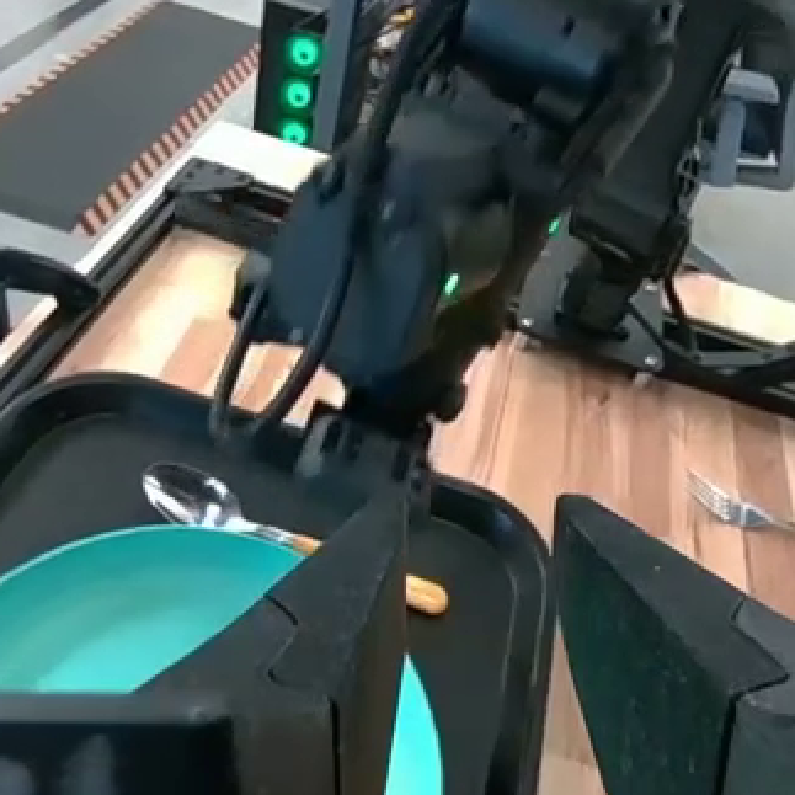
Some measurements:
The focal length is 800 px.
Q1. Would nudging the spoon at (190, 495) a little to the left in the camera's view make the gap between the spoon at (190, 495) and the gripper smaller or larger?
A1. larger

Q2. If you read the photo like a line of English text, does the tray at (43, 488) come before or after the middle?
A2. before

